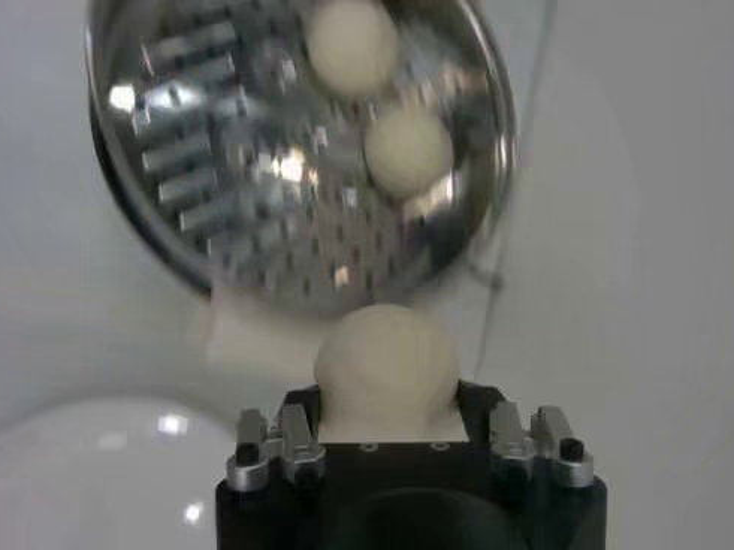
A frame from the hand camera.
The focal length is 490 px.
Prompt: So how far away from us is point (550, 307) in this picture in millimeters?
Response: 639 millimetres

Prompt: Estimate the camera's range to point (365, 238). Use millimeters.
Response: 397 millimetres

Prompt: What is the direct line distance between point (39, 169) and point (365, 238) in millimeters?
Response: 294 millimetres

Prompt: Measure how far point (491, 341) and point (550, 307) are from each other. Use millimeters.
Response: 96 millimetres

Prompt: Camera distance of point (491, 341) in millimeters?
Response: 617 millimetres

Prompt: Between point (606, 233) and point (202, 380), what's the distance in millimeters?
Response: 558 millimetres

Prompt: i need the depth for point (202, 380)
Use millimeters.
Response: 472 millimetres

